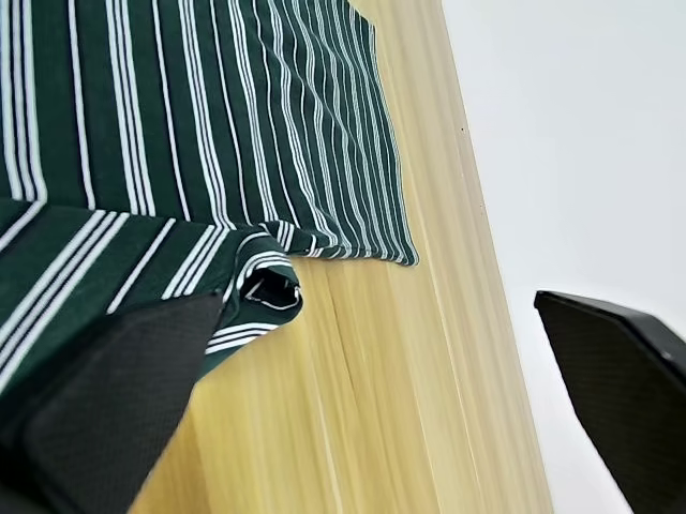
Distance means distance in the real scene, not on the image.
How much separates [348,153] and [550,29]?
1.771ft

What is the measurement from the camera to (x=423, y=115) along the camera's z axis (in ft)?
1.65

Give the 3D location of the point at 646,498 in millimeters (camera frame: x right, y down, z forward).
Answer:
(57, 43, 60)

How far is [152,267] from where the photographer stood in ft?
0.45

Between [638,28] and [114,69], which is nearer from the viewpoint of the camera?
[114,69]

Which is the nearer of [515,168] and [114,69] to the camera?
[114,69]

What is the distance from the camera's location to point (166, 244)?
0.473 feet

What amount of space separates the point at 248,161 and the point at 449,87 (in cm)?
56.1

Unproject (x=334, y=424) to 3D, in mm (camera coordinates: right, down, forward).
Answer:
(-8, 102, 221)

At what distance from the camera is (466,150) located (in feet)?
2.10

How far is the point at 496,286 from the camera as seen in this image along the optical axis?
64.7 centimetres

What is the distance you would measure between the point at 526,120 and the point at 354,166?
1.555 feet

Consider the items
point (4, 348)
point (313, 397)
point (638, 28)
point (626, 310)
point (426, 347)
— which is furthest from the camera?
point (638, 28)

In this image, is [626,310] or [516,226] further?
[516,226]

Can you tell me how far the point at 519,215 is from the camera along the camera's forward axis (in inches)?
24.45

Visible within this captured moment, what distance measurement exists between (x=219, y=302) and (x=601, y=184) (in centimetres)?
68.4

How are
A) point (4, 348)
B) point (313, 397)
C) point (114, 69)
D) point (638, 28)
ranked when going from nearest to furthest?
1. point (4, 348)
2. point (114, 69)
3. point (313, 397)
4. point (638, 28)

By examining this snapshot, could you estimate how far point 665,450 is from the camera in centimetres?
5.6

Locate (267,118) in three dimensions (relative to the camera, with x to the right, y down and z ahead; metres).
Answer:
(-0.055, -0.108, 0.226)

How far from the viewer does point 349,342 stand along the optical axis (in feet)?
0.84

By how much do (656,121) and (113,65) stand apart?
71.5cm

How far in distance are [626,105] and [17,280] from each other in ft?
2.49

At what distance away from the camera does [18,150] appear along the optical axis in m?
0.11
